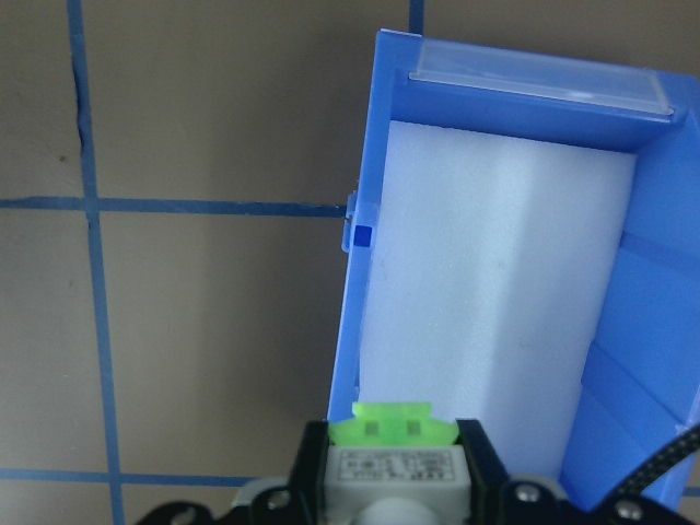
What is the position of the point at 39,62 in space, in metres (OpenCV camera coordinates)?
(-0.222, -0.141, 0.356)

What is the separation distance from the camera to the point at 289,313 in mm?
400

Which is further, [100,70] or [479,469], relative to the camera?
[100,70]

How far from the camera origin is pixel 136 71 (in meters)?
0.357

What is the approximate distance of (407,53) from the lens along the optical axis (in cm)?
29.2

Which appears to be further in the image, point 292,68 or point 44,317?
point 44,317

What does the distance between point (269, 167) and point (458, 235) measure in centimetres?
14.7

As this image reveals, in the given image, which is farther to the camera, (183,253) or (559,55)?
(183,253)

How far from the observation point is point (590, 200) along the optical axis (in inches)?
14.01

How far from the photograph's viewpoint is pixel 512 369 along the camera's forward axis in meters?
0.386

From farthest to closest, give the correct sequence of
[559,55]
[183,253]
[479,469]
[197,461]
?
[197,461], [183,253], [559,55], [479,469]

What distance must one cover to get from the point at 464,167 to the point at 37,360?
14.56 inches

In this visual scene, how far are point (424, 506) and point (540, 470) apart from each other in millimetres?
326

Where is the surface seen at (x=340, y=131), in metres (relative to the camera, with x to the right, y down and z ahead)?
(-0.010, -0.094, 0.366)

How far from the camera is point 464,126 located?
13.44 inches

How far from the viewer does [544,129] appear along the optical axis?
1.086 ft

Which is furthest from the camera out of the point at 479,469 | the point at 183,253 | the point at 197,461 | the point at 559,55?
the point at 197,461

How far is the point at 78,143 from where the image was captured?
36.9 cm

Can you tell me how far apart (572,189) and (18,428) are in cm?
48.4

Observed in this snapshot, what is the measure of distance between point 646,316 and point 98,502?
1.529 ft

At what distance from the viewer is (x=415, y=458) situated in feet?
0.434

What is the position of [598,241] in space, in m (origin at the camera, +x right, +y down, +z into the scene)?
(0.175, -0.015, 0.362)

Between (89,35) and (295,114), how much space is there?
0.500 feet
